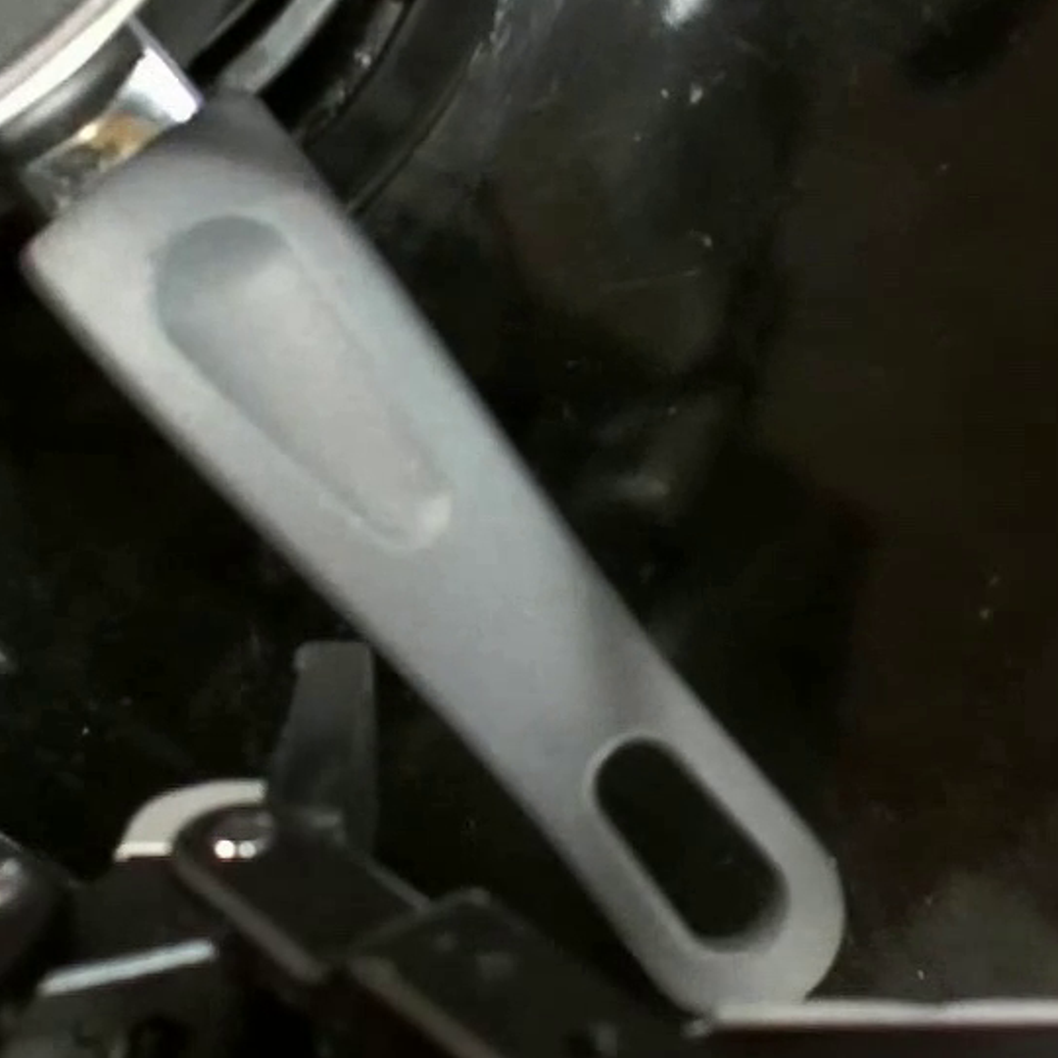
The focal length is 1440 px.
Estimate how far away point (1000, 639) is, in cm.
31.0
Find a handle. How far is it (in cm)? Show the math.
Position in the image: (208, 273)
Edges: (121, 165), (816, 983)
Span in pixels = sqrt((816 - 121)^2 + (983 - 165)^2) = 1073 px
Actual span: about 15.3 cm
Distance = focal length * actual span / span in pixels = 1440 * 15.3 / 1073 = 20.5 cm
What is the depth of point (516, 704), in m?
0.20
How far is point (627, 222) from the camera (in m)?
0.29
